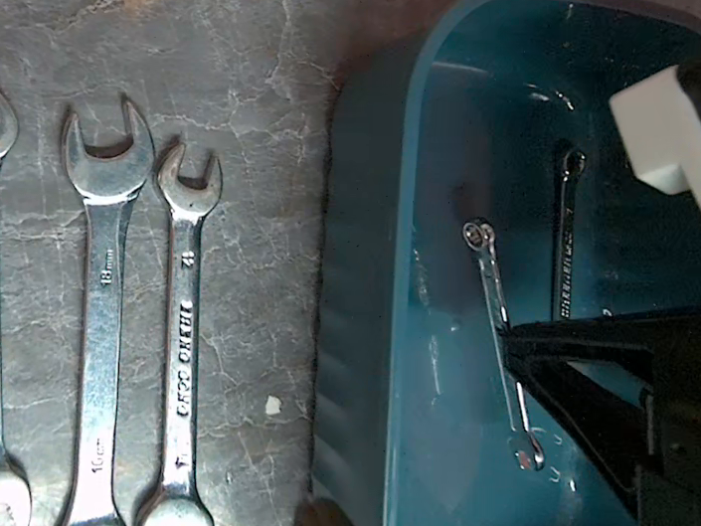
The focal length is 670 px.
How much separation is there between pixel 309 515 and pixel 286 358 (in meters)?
0.191

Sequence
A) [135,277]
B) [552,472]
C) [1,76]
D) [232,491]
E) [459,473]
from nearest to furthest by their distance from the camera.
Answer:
[1,76], [135,277], [232,491], [459,473], [552,472]

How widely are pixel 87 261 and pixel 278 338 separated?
3.40 inches

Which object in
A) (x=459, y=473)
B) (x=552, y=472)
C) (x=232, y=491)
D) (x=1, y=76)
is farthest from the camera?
(x=552, y=472)

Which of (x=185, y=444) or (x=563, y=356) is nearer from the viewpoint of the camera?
(x=185, y=444)

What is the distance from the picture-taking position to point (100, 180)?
0.228 metres

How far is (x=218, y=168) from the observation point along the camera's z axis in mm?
256

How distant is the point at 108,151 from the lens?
0.235 m

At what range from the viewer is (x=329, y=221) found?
0.274m

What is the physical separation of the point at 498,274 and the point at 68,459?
7.95 inches

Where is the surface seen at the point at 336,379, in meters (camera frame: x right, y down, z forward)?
(-0.008, 0.039, 0.268)

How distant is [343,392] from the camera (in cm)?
26.1

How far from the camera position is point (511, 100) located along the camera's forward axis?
0.334 m

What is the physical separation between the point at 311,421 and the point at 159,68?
0.149 meters

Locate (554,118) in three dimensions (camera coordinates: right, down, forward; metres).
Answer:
(0.089, -0.065, 0.349)

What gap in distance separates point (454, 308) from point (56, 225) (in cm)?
17.9

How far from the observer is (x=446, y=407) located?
329 millimetres

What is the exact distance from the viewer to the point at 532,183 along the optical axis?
1.132 feet

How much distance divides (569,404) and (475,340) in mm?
53

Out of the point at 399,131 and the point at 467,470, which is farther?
the point at 467,470

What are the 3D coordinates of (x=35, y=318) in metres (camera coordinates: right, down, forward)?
(-0.112, 0.021, 0.226)

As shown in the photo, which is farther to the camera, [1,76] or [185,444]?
[185,444]

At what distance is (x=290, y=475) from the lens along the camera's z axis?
0.962 feet
